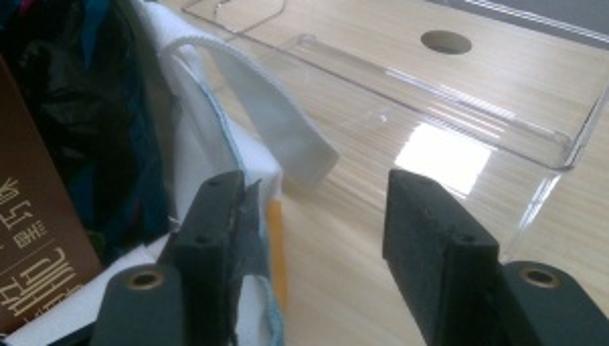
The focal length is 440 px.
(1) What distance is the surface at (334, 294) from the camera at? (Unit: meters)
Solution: 0.239
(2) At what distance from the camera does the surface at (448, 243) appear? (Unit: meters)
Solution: 0.074
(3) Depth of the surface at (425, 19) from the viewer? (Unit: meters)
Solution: 0.485
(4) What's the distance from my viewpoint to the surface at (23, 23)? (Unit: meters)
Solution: 0.128
